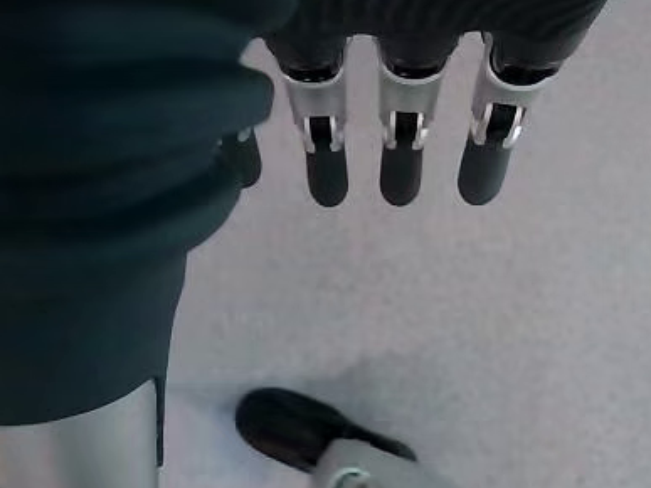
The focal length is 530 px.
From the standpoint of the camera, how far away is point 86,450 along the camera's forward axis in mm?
91

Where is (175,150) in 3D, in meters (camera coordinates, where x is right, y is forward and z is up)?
(-0.019, 0.069, 0.011)

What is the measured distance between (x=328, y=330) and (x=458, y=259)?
16.0 cm

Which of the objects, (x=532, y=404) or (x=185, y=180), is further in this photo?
(x=532, y=404)

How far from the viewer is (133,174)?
2.65 inches

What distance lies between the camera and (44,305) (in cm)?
7.2

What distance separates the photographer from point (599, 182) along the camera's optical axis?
0.584 meters

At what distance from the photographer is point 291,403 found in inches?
20.36

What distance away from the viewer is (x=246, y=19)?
6.8 cm

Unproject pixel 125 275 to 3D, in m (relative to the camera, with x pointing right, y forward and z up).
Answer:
(-0.027, 0.074, -0.004)

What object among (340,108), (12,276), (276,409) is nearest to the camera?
(12,276)

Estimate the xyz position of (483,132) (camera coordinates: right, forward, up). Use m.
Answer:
(0.050, 0.172, 0.035)

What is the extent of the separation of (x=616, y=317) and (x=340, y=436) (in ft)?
1.030

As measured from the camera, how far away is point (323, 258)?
22.98 inches

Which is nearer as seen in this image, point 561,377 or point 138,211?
point 138,211

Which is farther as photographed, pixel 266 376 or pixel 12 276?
pixel 266 376

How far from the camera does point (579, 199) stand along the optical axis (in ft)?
1.905

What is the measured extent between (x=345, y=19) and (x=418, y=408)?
19.21 inches

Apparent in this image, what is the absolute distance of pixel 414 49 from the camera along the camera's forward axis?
5.67 inches

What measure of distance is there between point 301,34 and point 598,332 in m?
0.533

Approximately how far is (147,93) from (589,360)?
568 mm

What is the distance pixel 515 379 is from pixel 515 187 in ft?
0.688

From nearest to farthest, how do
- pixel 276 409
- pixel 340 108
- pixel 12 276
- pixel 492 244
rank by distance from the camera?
pixel 12 276 → pixel 340 108 → pixel 276 409 → pixel 492 244
